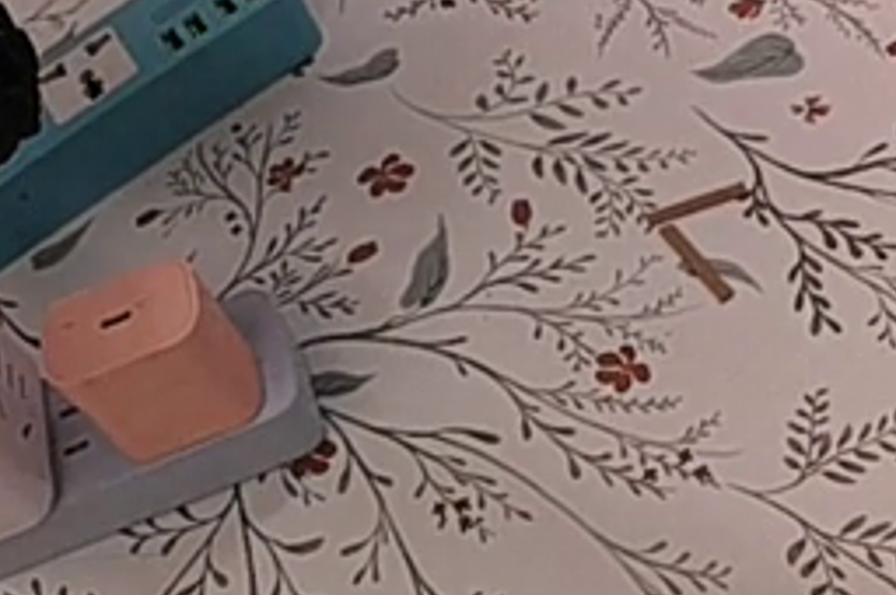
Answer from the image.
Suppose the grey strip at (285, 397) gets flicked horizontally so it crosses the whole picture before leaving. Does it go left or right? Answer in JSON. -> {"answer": "right"}
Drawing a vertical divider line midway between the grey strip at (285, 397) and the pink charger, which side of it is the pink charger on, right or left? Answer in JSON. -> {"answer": "left"}
